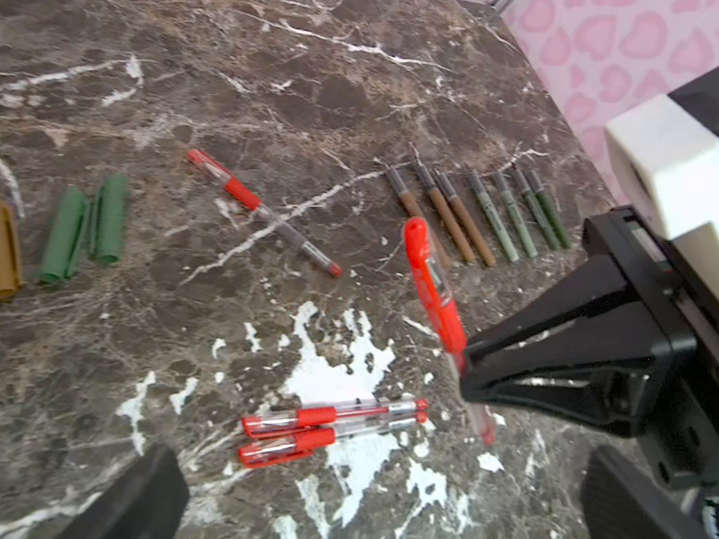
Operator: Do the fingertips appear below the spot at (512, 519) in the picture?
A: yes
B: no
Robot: B
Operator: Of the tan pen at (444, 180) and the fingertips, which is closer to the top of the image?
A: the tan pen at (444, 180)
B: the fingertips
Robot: A
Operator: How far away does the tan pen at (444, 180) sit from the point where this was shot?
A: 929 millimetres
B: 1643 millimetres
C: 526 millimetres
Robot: C
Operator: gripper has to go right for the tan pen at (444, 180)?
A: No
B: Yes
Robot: B
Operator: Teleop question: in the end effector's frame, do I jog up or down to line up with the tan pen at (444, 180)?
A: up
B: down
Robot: B
